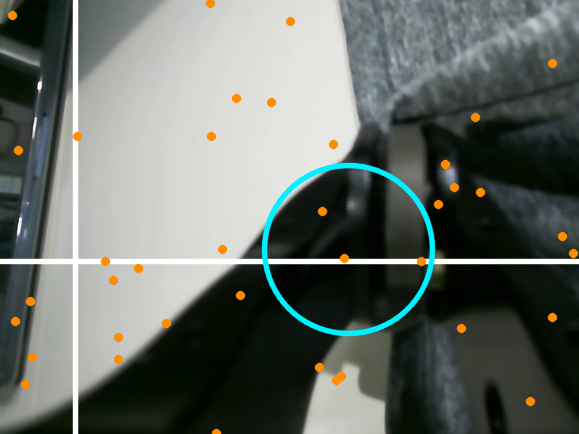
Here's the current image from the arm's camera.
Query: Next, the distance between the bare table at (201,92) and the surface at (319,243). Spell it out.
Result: Twenty centimetres.
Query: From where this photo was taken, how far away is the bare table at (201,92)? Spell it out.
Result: Twenty-seven centimetres.
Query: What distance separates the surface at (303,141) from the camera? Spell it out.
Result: Twenty centimetres.
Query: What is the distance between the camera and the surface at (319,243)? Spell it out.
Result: Nine centimetres.
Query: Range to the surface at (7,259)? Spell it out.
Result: Forty-one centimetres.
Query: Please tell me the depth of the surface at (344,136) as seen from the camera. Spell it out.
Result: Eighteen centimetres.
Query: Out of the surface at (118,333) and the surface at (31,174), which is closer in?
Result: The surface at (118,333).
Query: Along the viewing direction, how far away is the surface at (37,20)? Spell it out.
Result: Forty-eight centimetres.
